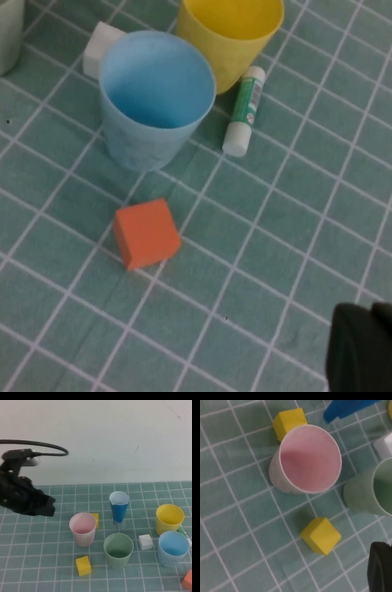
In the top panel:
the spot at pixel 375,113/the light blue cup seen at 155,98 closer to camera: The light blue cup seen at 155,98.
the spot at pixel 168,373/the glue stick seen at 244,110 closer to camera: The spot at pixel 168,373.
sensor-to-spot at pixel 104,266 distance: 35.8 centimeters.
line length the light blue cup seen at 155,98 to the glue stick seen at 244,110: 7.9 centimeters.
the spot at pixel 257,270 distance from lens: 38.9 centimeters.
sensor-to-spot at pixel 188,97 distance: 36.9 centimeters.
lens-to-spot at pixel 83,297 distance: 34.5 centimeters.
